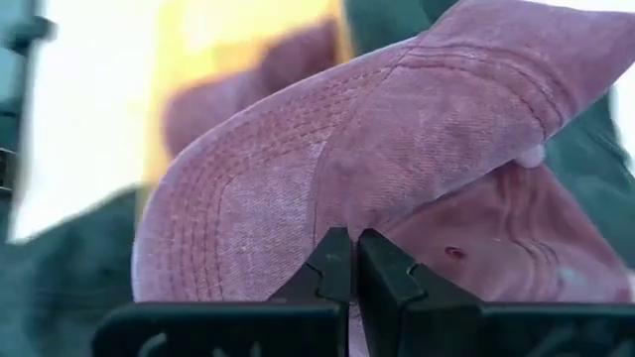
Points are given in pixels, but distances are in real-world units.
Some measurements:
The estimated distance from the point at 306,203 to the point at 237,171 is 2.9 cm.
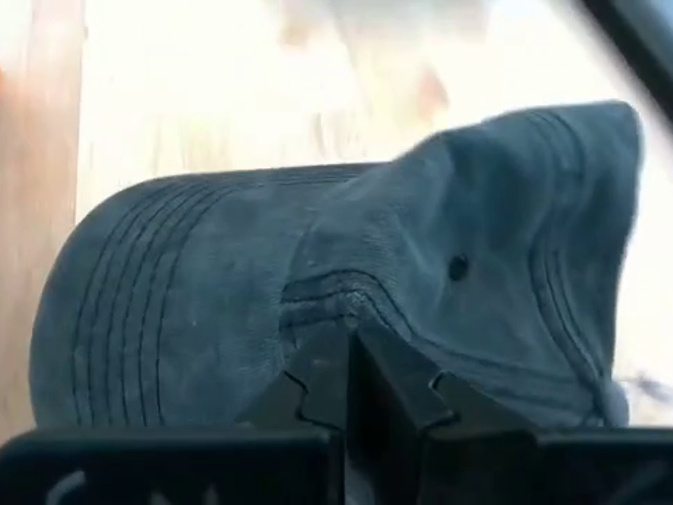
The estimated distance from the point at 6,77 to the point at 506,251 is 25.8 cm.
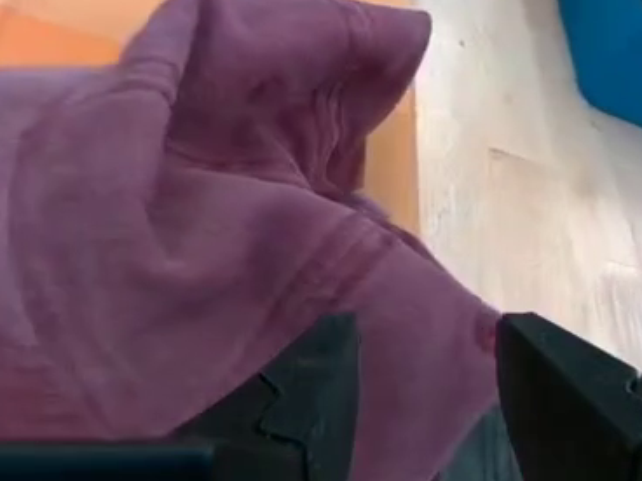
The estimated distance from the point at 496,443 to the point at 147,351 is 12.1 cm.
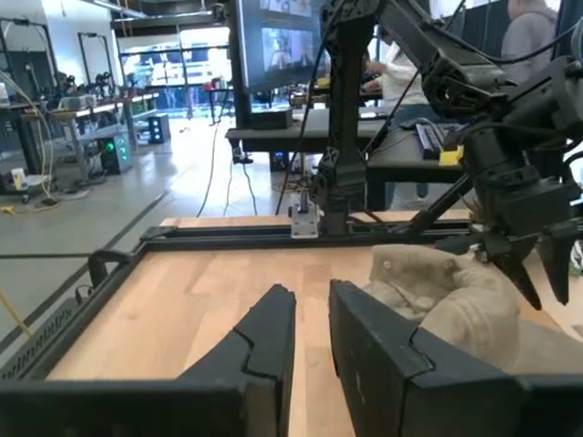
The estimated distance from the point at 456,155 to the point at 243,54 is 79.8 cm.
